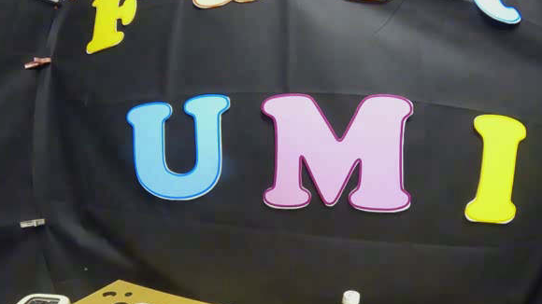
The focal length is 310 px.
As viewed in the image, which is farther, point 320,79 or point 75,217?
point 75,217

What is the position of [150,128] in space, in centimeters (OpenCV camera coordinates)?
(-34.0, -8.9, 83.5)

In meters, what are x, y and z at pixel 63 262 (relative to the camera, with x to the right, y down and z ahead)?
(-0.831, 0.463, 0.937)

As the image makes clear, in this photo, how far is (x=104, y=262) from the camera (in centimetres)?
92.7

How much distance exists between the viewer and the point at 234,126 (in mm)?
768

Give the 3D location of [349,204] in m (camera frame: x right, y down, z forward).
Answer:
(0.186, 0.137, 0.692)

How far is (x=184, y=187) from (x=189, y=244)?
7.54 inches

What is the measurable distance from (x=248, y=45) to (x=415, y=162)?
52.3 centimetres

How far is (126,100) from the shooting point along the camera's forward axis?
86.6 cm

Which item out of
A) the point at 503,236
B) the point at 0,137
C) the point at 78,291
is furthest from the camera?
the point at 78,291

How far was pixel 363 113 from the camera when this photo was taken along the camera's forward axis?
679 millimetres

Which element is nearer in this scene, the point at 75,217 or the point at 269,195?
the point at 269,195

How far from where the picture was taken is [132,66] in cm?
86.0

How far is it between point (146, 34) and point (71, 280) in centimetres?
109.5

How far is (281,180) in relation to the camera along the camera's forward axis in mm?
735

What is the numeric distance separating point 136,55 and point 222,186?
0.550 m

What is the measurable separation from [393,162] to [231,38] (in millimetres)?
542

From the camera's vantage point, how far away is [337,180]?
0.698 meters

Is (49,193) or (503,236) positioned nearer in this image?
(503,236)

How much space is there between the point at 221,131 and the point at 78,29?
821 mm

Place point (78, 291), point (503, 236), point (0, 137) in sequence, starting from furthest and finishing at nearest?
point (78, 291) > point (0, 137) > point (503, 236)

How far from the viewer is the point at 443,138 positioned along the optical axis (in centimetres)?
63.3

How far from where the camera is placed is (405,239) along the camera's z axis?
25.81 inches
